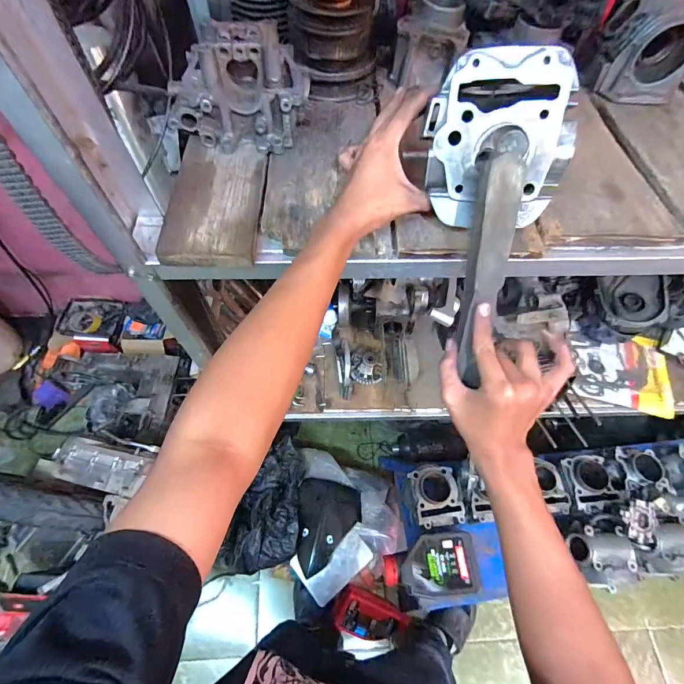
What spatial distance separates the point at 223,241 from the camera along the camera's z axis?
0.41 m

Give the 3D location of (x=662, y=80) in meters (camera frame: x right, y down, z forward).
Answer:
(0.493, -0.403, 0.588)

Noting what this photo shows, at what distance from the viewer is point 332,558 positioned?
1054 millimetres

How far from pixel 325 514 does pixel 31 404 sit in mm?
1154

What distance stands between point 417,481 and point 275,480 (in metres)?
0.50

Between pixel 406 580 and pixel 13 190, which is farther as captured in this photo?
pixel 406 580

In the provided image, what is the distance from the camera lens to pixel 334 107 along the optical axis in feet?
1.84

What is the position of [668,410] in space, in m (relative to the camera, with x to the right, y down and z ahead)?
(0.792, 0.167, 0.915)

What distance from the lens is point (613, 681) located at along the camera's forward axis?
0.30 meters

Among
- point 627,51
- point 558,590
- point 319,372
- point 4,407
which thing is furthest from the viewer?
point 4,407

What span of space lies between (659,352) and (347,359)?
82.4 cm

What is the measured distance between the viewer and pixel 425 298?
0.81 m

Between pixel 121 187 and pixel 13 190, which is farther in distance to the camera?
pixel 121 187

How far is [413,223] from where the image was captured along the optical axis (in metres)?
0.44

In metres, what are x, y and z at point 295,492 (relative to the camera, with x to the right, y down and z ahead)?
(-0.143, 0.457, 1.137)

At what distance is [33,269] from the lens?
4.260ft

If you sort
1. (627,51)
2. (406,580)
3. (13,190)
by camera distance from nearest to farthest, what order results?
(13,190), (627,51), (406,580)

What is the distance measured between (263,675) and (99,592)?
14.3 centimetres

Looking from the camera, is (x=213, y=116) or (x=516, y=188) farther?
(x=213, y=116)

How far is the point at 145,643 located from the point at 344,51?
65.3 centimetres

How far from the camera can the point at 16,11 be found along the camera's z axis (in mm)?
272

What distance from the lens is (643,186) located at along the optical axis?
0.48 m

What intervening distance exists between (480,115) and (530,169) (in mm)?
69
